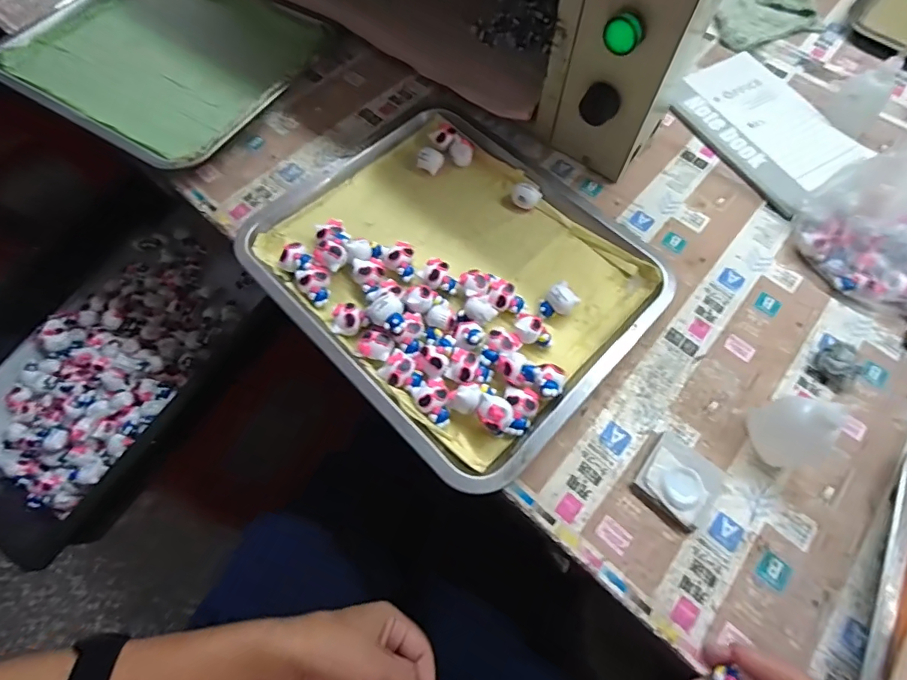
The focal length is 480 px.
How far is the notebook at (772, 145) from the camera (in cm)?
51.0
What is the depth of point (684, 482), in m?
0.34
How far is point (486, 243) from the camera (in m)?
0.40
